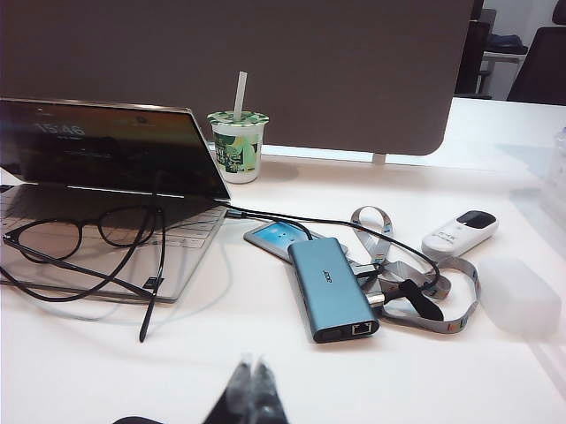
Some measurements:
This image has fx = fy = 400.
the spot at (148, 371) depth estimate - 11.7 in
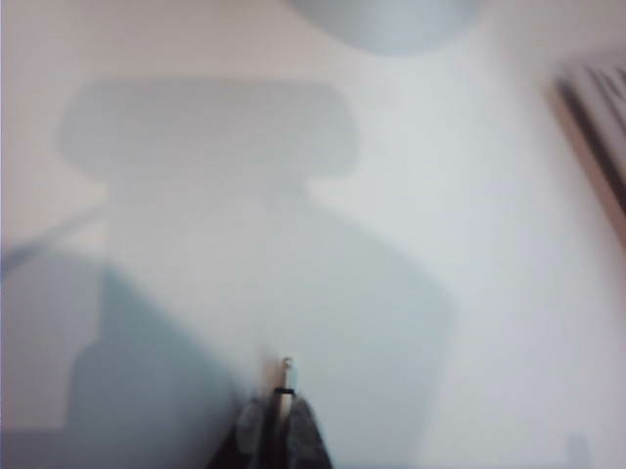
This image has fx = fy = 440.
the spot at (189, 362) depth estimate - 4.3 in
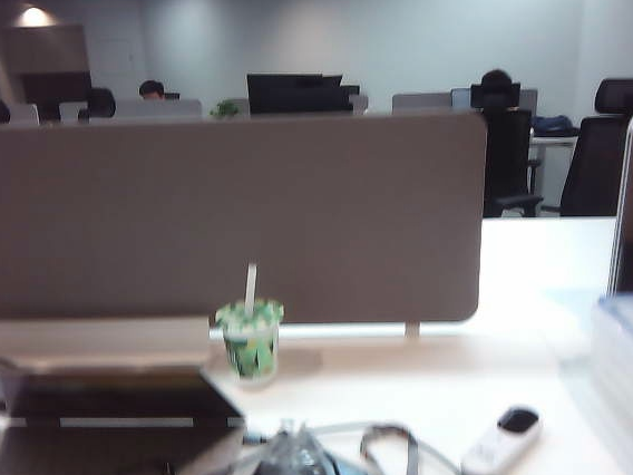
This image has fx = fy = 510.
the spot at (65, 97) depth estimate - 224.1 in
